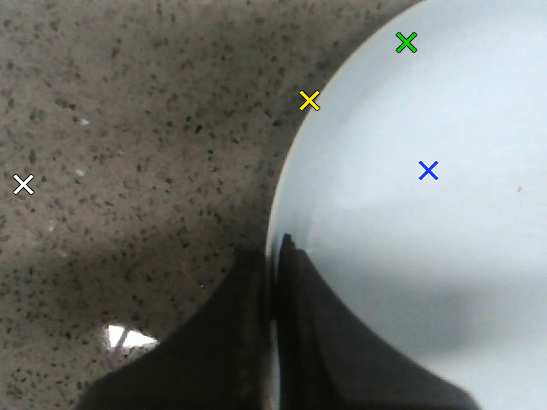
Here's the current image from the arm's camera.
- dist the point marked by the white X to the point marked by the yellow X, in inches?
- 3.7 inches
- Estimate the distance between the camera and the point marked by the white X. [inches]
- 5.2 inches
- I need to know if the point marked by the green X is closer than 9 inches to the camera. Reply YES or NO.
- YES
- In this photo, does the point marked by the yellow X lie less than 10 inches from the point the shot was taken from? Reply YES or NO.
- YES
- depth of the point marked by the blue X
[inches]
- 5.6 inches
